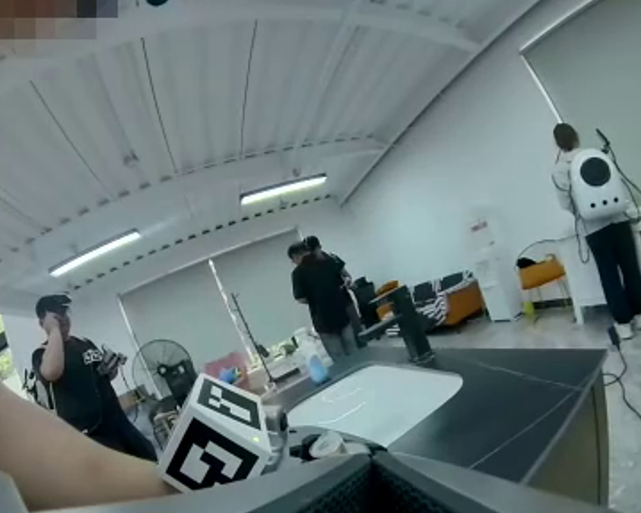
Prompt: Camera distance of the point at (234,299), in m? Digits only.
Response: 4.51

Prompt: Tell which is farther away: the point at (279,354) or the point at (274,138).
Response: point at (279,354)

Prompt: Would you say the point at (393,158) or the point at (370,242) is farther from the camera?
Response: point at (370,242)

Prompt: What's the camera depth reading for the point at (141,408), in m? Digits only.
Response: 3.34

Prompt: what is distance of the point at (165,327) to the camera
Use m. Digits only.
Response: 4.25

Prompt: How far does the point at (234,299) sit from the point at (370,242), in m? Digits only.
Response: 2.65

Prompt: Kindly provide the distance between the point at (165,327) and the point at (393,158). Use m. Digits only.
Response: 4.51

